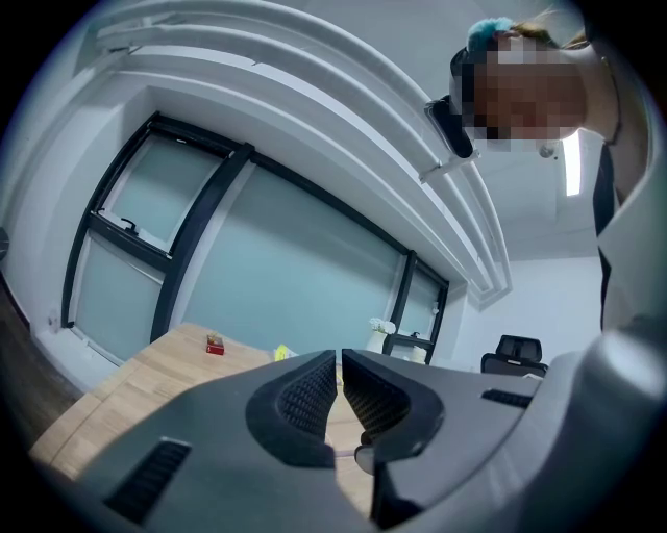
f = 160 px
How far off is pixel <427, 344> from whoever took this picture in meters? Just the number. 1.59
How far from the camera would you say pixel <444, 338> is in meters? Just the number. 1.55
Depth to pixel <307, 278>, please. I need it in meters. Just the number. 1.02
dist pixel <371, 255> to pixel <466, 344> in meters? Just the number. 1.90
